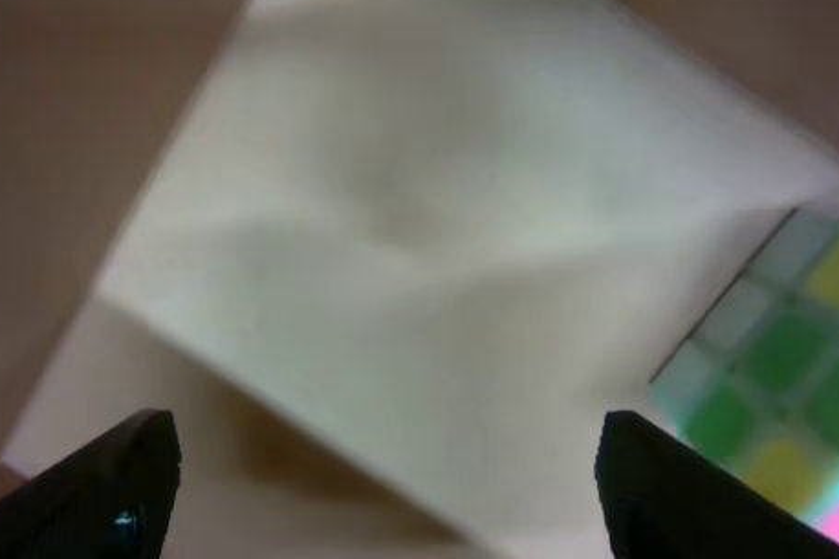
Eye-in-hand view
**tcp to the multicoloured puzzle cube at pixel (812,382) along the approach axis, how far
I need it in m.**
roughly 0.015 m

**For alignment with the multicoloured puzzle cube at pixel (812,382), is a left correction of the hand required?**
nope

